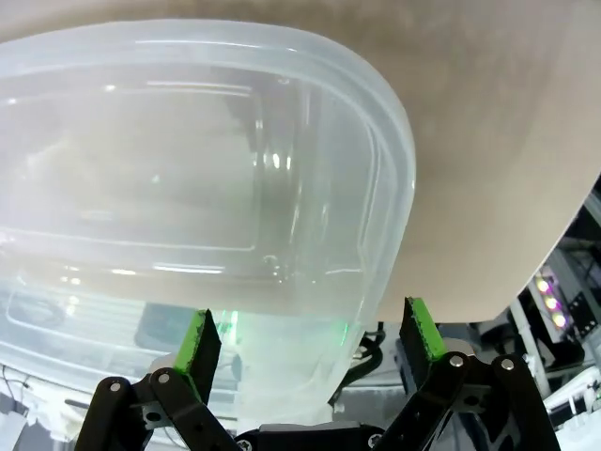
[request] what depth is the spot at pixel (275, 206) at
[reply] Somewhere near 8.0 in.
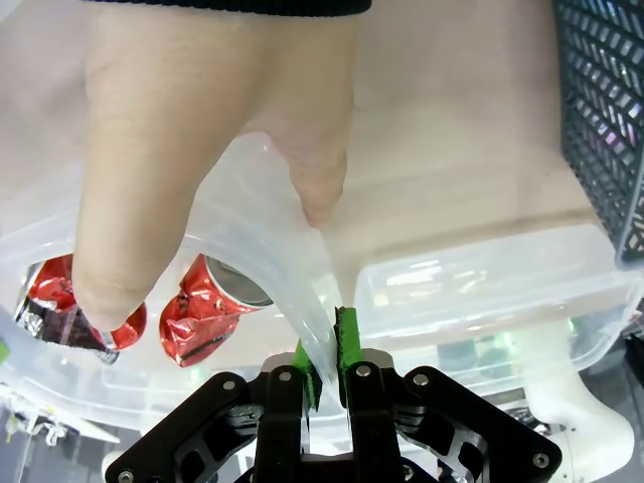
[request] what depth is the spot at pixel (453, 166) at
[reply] Somewhere near 11.8 in.
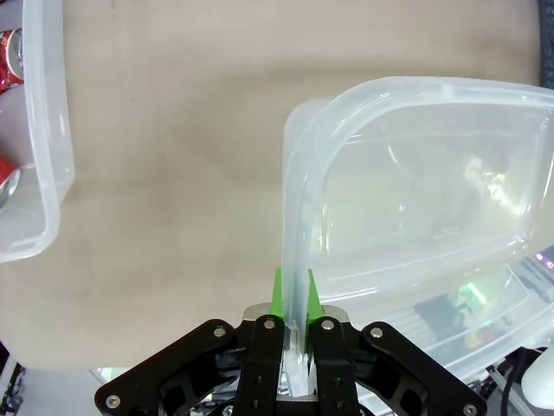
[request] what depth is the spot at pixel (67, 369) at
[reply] Somewhere near 14.1 in.
